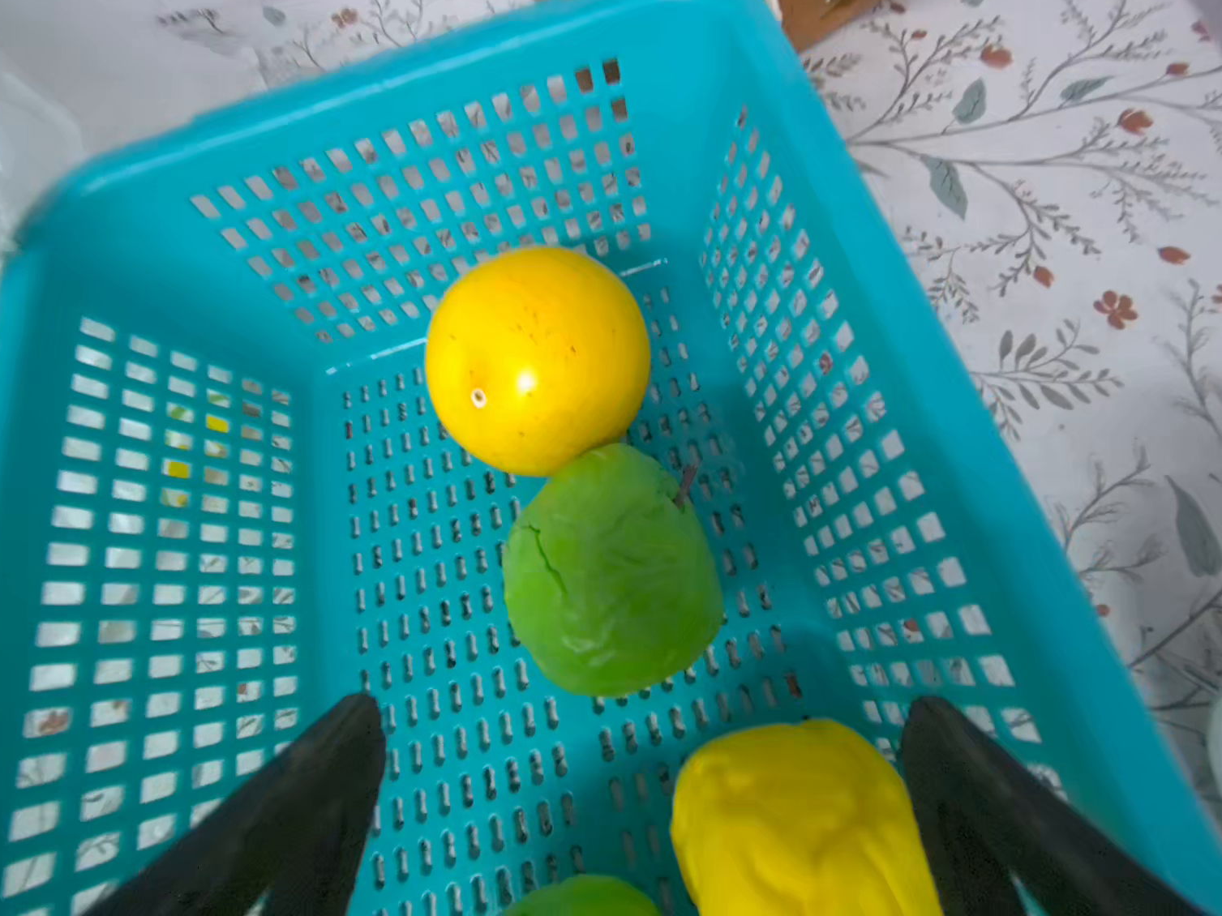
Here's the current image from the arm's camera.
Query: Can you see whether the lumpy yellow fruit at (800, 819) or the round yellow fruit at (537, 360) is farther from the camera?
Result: I think the round yellow fruit.
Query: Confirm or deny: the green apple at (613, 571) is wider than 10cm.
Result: no
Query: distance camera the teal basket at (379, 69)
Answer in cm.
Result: 19.1cm, roughly.
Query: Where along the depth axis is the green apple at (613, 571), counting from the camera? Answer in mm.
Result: The depth is 173mm.
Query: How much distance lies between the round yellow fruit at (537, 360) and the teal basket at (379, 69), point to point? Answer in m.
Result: My estimate is 0.109m.
